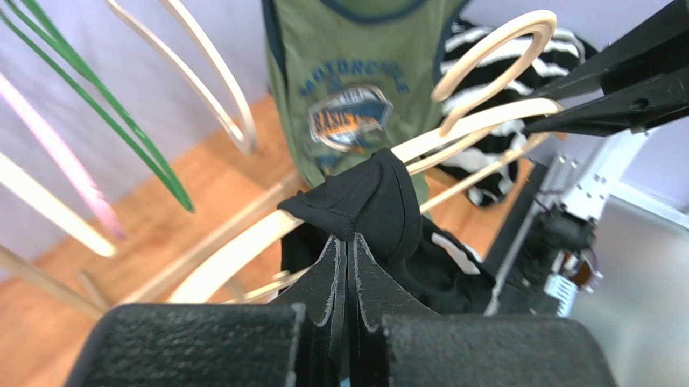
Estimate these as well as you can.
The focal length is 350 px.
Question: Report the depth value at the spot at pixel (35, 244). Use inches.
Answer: Approx. 25.9 inches

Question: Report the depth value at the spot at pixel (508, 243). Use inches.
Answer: Approx. 28.3 inches

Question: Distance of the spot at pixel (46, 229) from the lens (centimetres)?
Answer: Approx. 66.3 centimetres

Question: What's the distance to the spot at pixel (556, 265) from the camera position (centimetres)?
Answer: Approx. 67.5 centimetres

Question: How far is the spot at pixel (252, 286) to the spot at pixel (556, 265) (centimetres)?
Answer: Approx. 58.6 centimetres

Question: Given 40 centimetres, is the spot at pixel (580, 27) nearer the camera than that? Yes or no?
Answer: No

